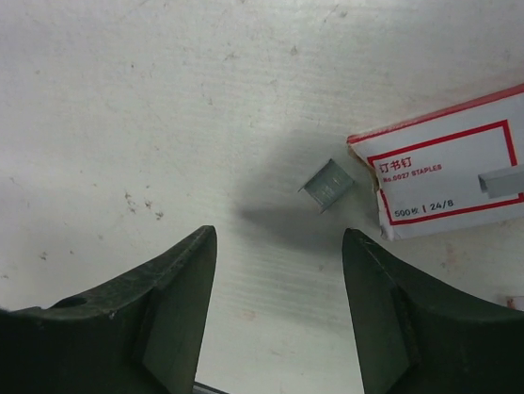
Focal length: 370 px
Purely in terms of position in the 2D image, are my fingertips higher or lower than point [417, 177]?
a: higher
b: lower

b

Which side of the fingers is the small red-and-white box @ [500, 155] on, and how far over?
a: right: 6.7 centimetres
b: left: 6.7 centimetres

a

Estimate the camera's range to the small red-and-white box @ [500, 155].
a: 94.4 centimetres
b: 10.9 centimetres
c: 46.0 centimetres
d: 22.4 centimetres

b

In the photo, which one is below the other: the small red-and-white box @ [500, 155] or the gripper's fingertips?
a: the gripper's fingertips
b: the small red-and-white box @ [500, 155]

a

